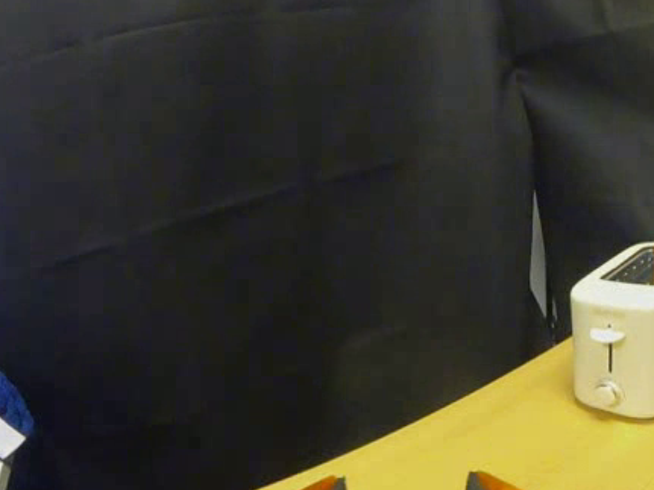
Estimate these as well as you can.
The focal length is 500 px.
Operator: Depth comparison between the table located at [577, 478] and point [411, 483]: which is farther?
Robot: point [411, 483]
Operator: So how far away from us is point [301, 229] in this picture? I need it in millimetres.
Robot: 788
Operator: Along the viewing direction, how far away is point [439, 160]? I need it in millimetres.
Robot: 863
